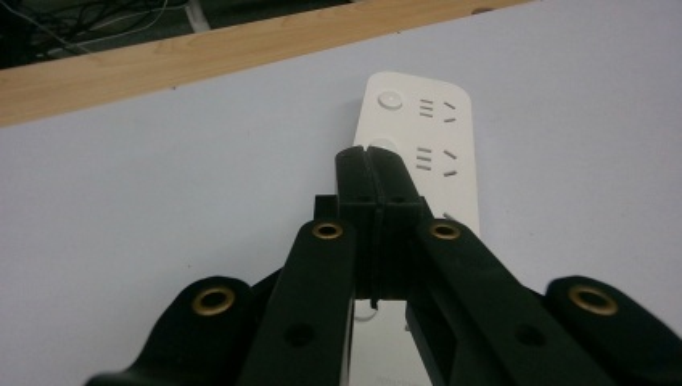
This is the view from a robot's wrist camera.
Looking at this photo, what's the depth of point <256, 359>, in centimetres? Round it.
5
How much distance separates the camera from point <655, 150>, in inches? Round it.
10
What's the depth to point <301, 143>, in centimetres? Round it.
23
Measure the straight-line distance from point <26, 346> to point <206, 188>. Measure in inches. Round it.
4
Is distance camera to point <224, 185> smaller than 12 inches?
yep
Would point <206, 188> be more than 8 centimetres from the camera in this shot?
yep
